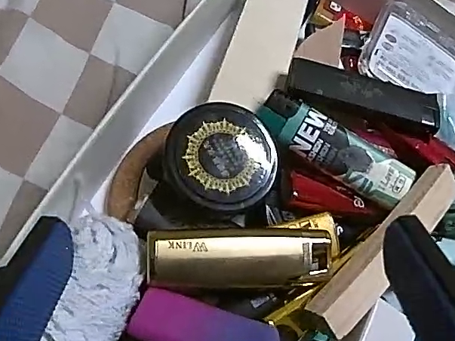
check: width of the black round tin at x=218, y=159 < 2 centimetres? No.
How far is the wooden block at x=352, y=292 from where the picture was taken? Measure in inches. About 6 inches.
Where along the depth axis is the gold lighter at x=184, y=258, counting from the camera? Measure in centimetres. About 16 centimetres.
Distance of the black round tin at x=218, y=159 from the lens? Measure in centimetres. About 18 centimetres.
